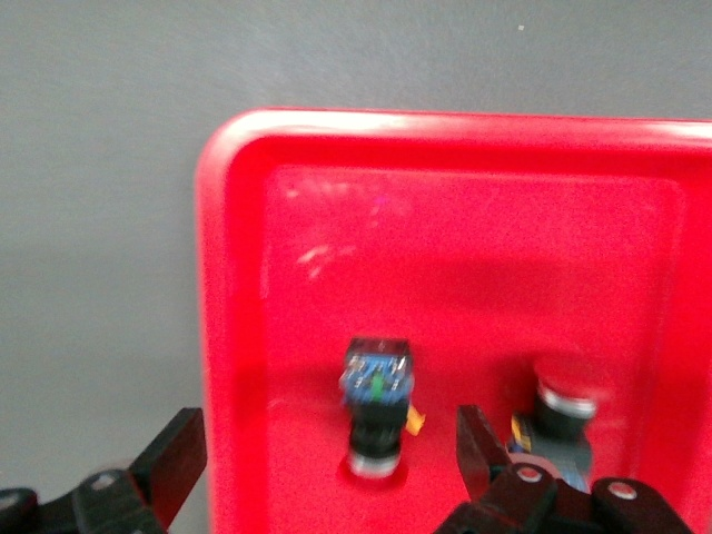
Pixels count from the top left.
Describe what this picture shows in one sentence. Black gripper fingers reach in over a red tray on a grey surface, with two small parts that look like electrical push buttons lying in the tray.
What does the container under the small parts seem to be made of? Shiny plastic
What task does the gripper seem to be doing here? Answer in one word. Picking
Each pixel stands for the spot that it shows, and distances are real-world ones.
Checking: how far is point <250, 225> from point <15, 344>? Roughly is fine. approximately 17 centimetres
